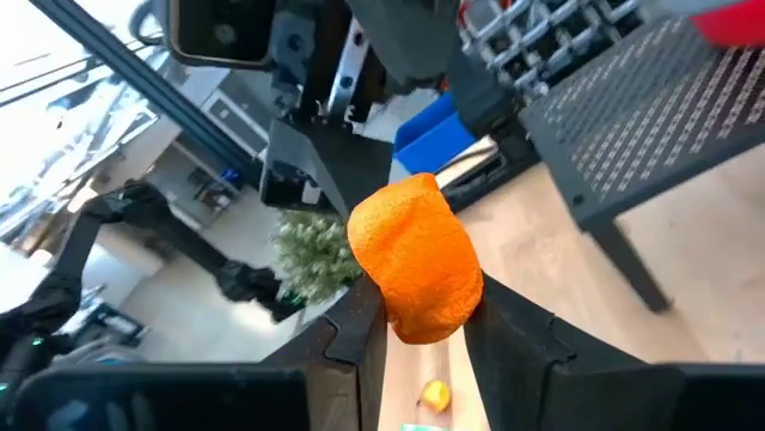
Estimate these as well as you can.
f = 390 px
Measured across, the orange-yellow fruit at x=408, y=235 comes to 0.024 m.
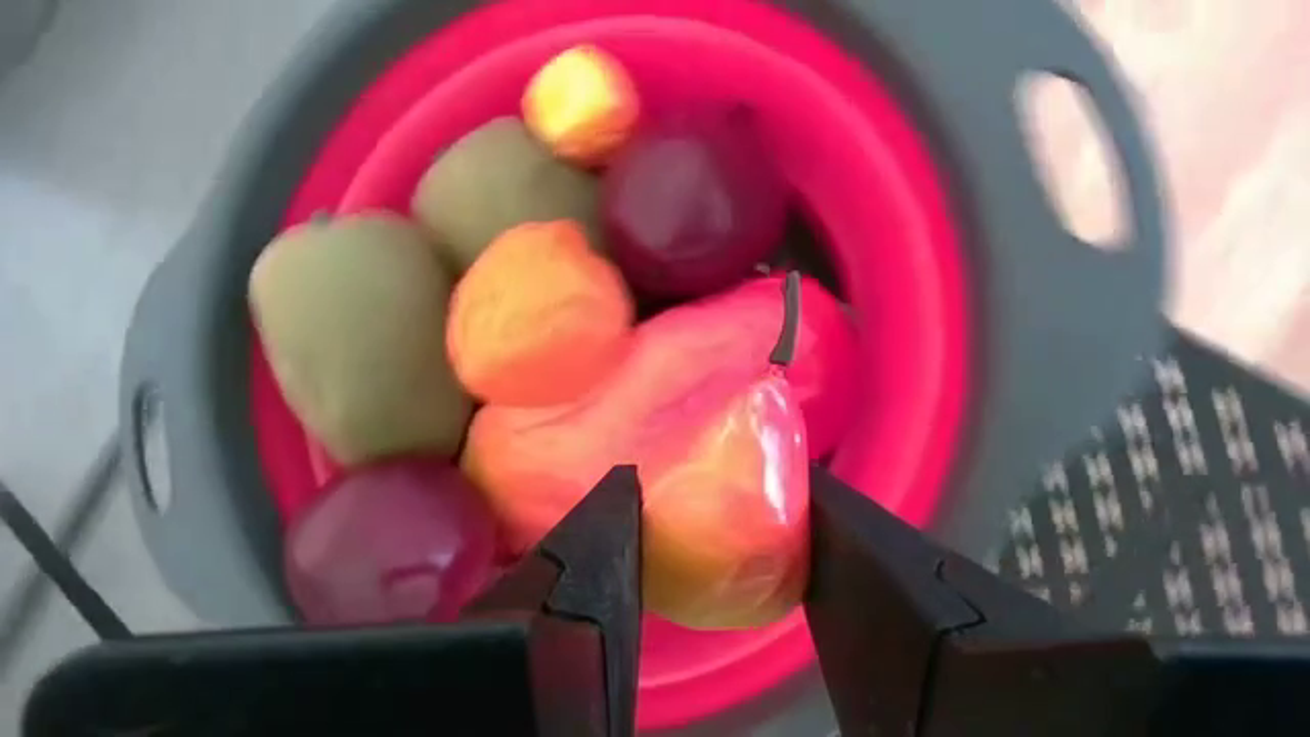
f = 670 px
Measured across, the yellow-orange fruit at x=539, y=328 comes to 0.042 m.
